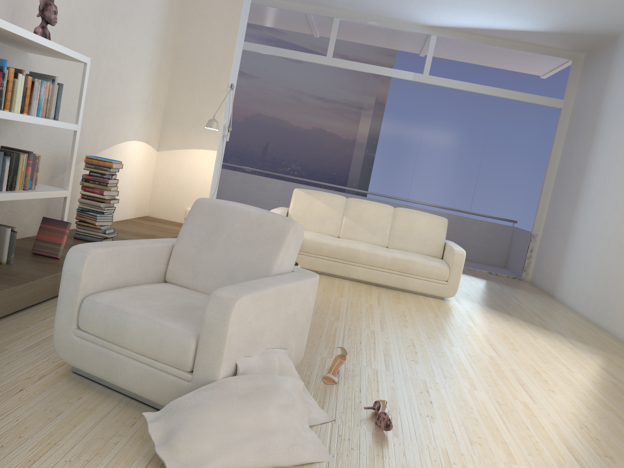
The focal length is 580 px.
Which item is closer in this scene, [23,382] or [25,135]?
[23,382]

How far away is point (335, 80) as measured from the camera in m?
15.2

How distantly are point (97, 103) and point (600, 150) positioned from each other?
6.06 meters

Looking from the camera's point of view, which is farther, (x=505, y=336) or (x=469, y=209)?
(x=469, y=209)

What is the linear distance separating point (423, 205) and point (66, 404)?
7.51 m

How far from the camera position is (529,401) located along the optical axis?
3463 mm

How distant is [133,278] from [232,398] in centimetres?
97

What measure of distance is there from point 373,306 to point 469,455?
266cm

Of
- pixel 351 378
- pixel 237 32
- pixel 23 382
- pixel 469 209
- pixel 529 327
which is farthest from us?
pixel 469 209

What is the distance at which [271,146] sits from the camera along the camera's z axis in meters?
14.5

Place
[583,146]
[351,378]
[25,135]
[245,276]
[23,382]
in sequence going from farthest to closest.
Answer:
1. [583,146]
2. [25,135]
3. [351,378]
4. [245,276]
5. [23,382]

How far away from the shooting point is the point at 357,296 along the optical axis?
5506 mm

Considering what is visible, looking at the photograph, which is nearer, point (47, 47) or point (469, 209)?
point (47, 47)

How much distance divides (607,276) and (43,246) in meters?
5.76

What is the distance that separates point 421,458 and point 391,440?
0.53 ft

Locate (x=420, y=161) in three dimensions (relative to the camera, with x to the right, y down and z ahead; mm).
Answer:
(1725, -1157, 9150)

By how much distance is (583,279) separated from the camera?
23.3ft

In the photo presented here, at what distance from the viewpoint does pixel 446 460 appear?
249 cm

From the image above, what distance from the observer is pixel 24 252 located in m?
3.97

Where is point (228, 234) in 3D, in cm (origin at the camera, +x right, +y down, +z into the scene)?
(-43, 0, 295)

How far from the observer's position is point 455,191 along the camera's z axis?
914 centimetres

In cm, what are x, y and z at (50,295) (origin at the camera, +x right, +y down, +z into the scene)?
(-162, 38, 357)

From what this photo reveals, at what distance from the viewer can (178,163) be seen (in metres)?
6.85
